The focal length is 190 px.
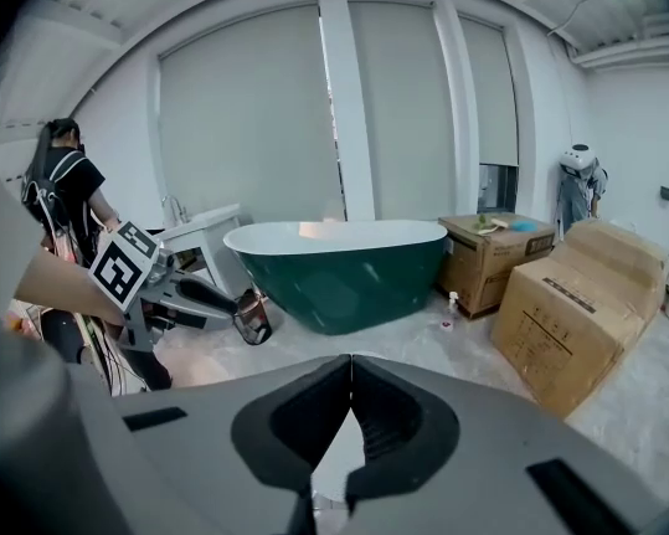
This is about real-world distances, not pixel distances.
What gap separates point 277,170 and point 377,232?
901 mm

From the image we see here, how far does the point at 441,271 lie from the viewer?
3.847ft

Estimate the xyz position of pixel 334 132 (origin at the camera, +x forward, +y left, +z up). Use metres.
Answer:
(1.202, 0.019, 0.996)

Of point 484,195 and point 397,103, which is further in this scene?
point 484,195

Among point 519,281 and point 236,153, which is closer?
point 519,281

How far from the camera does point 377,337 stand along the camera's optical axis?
1.019 meters

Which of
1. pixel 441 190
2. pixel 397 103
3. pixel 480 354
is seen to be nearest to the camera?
pixel 480 354

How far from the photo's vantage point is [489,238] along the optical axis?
28.09 inches

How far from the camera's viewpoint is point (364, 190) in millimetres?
1290

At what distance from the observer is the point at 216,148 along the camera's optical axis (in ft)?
4.012

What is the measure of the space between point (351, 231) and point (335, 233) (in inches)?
4.60

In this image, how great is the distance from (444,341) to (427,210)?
1.099m

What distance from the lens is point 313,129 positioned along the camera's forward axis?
3.924ft

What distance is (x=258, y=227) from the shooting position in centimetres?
120.0

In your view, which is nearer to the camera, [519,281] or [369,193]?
[519,281]

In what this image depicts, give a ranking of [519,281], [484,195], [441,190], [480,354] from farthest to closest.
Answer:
[484,195], [441,190], [480,354], [519,281]

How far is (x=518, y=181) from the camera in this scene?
4.258 feet

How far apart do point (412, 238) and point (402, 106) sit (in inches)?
41.25

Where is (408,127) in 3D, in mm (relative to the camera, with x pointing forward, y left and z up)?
(1166, -552, 1088)

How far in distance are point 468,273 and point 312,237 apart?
1036mm

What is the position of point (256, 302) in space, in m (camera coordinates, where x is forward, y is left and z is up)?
(1.110, 0.479, -0.212)

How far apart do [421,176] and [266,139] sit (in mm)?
1253

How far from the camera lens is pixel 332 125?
46.58 inches
